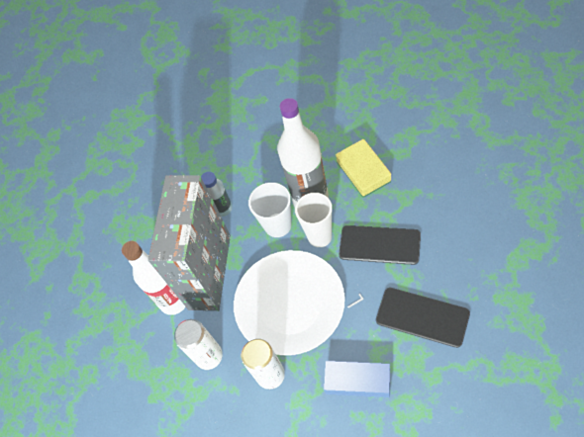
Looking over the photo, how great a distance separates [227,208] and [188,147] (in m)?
0.205

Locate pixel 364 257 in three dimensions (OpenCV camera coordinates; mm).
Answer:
(141, 76, 1226)

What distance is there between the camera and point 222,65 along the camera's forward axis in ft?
5.033

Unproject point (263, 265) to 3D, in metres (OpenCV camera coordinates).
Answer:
(-0.055, 0.092, 1.239)

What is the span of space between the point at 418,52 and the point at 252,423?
0.895 metres

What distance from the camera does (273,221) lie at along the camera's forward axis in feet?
3.969

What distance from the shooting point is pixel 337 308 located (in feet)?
3.849

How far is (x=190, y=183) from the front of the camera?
43.27 inches

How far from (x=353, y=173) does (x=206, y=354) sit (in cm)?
47.0

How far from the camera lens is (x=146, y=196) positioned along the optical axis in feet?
4.534

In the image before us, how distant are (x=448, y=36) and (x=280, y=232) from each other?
625 mm

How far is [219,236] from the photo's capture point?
4.008 feet

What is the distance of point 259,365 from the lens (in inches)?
40.24

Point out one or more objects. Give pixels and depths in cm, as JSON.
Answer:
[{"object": "can", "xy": [262, 363], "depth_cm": 102.3}, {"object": "phone", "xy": [423, 316], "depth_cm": 115.1}, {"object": "cup", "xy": [271, 206], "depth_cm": 128.6}]

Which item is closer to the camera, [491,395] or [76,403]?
[491,395]

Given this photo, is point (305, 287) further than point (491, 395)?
Yes

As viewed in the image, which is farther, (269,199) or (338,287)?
(269,199)

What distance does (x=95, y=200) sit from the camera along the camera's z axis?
1.397m
